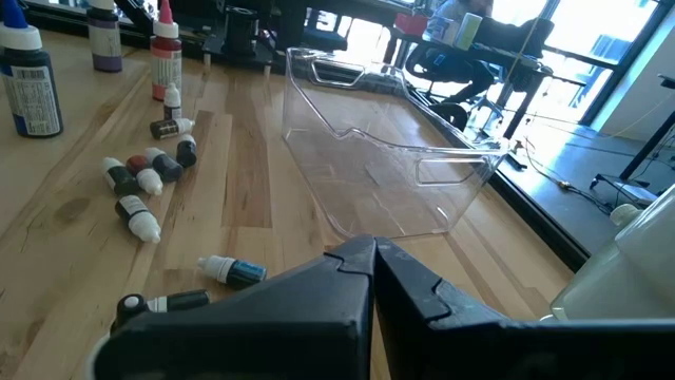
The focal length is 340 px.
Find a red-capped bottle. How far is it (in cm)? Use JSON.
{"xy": [165, 42], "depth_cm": 41.3}
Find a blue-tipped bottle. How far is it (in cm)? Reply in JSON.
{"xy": [26, 70], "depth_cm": 28.8}
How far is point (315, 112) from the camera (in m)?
0.331
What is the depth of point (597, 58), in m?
3.860
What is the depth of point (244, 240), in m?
0.280
